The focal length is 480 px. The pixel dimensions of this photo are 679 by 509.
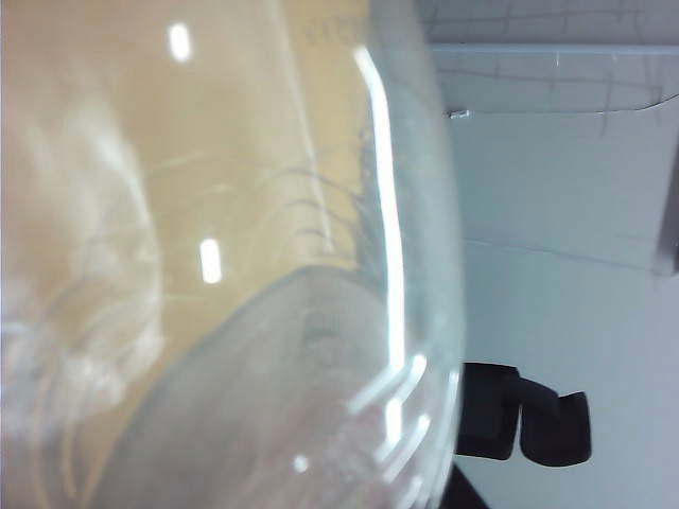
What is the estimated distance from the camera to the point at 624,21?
4.534 feet

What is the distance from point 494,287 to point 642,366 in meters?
0.499

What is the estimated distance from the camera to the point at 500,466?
173.4cm

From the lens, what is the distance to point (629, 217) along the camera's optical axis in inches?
57.73

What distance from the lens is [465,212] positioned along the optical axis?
162.6 centimetres

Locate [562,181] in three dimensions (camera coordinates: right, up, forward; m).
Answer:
(0.678, 0.222, 1.513)

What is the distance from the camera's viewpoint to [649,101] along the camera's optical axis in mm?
1395

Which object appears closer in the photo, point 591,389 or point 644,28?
point 644,28

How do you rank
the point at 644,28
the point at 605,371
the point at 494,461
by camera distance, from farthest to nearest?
the point at 494,461 > the point at 605,371 > the point at 644,28

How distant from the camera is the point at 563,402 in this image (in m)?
1.187

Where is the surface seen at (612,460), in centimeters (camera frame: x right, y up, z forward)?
(87.8, -68.4, 159.2)

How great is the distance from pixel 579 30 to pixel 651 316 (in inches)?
34.98

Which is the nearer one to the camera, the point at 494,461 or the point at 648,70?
the point at 648,70

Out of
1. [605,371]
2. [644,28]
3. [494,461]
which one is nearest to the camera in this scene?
[644,28]

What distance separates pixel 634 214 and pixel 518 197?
0.335 m

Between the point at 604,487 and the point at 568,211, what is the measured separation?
934mm

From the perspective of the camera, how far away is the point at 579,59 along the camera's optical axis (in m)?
1.438

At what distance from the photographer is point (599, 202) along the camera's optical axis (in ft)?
4.881

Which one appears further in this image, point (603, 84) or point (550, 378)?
point (550, 378)

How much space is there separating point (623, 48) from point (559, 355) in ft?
3.150

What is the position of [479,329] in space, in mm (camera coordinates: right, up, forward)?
(464, -266, 1682)

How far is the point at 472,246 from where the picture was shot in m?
1.636

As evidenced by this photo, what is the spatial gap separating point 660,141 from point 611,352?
66.0 centimetres
